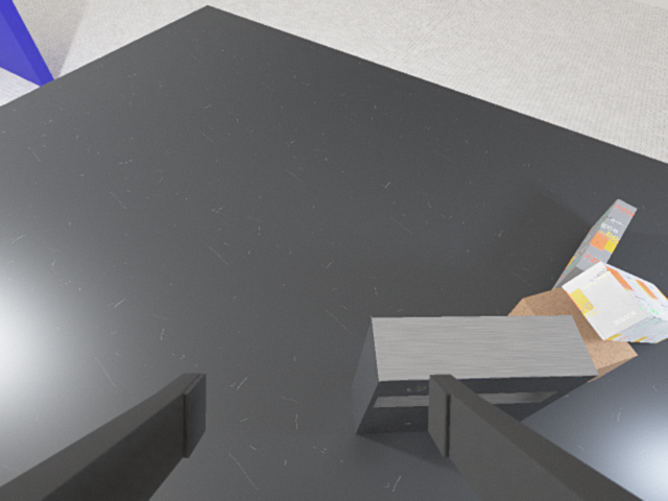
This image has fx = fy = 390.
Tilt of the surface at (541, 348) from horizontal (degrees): 0
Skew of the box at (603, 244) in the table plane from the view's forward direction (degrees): 37
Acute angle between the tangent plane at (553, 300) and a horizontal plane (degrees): 0
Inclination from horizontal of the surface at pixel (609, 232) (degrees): 0
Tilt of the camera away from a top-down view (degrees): 37
